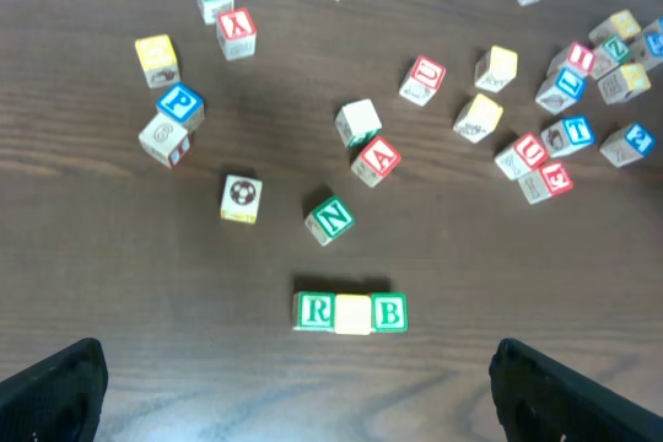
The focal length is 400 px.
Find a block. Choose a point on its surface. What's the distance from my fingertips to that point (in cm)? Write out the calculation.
Where the fingertips would meet: pixel (290, 362), depth ≈ 9.5 cm
Block: pixel (154, 47), depth ≈ 34.7 cm
Ahead = object depth − fingertip depth = 34.7 − 9.5 = 25.2 cm
Right of the fingertips ≈ -12.3 cm
Down from the fingertips ≈ -18.6 cm
Total distance = √(ahead² + right² + down²) = √(25.2² + (-12.3)² + (-18.6)²) = 33.6 cm
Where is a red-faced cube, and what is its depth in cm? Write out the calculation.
Position in the image: (236, 31)
Edge pixels: (217, 38), (256, 29)
Apparent span = √((256 − 217)² + (38 − 29)²) = 40 px
Real span ≈ 3.7 cm
Distance from the camera = focal length × real span ÷ apparent span = 400 × 3.7 ÷ 40 = 37.0 cm
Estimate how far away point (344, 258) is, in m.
0.362
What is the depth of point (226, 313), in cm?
33.4
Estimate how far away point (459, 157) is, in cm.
40.7
